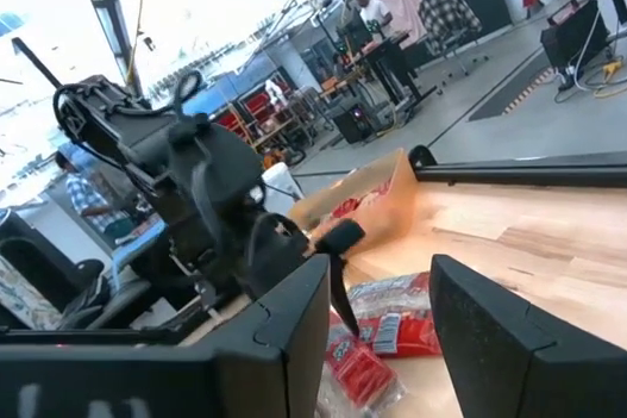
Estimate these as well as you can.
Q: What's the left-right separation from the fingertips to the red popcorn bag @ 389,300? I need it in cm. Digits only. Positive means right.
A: 3.8
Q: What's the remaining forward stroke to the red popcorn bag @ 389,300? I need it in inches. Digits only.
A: 10.1
